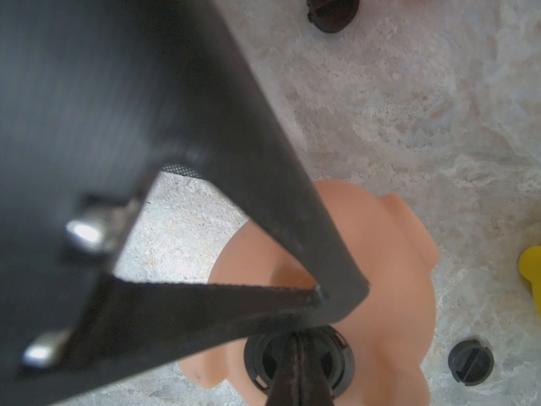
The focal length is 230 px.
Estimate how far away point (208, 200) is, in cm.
17.5
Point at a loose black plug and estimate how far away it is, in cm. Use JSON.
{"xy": [470, 362], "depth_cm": 19.6}
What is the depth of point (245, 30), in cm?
16.5
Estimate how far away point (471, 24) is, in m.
0.17
